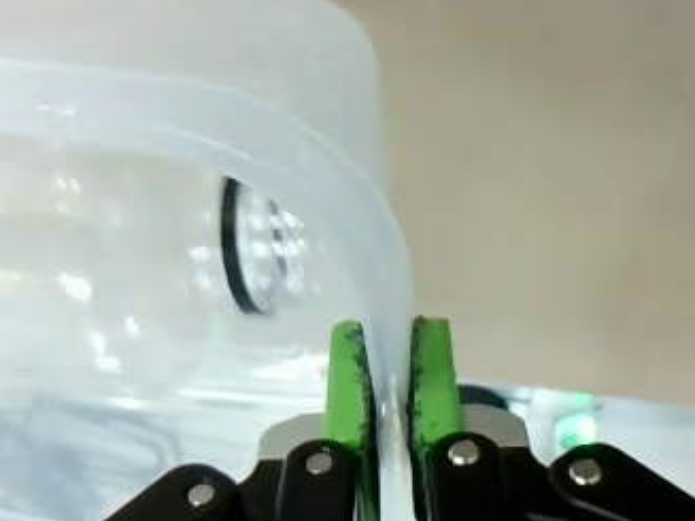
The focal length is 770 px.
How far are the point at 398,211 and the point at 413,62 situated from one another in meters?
0.084

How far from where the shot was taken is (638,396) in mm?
462

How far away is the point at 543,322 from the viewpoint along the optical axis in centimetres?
44.3

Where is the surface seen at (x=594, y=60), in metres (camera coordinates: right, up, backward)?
(0.120, 0.096, -0.353)

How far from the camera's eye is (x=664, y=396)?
460 mm

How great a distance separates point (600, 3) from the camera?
0.337 m

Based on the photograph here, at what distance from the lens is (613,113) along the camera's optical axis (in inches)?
14.42

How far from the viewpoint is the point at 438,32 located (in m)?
0.360

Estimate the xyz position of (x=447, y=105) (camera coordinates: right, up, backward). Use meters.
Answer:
(0.050, 0.078, -0.380)

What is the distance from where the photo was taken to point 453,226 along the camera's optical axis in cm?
41.8

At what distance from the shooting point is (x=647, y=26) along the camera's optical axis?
33.8cm

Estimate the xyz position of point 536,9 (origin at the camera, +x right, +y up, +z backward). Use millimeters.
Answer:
(90, 118, -344)

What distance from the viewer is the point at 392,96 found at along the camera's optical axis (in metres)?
0.384
